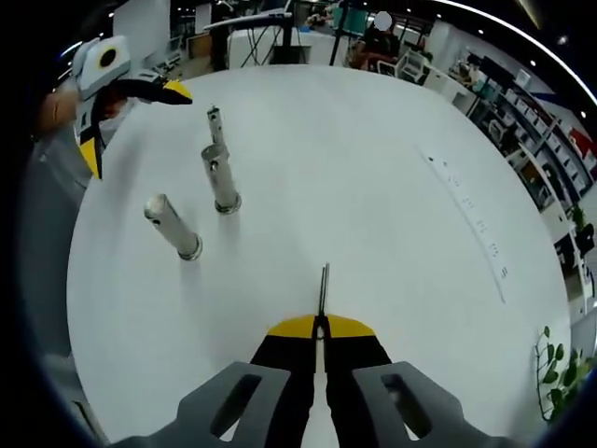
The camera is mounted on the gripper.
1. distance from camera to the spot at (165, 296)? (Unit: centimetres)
About 12.9 centimetres
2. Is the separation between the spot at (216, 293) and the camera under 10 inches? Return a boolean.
True
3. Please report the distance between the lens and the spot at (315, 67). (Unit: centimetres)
About 45.4 centimetres
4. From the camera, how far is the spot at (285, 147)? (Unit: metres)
About 0.233 metres
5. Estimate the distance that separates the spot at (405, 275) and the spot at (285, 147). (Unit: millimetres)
About 202 millimetres
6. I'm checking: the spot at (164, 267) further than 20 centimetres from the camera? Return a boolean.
False
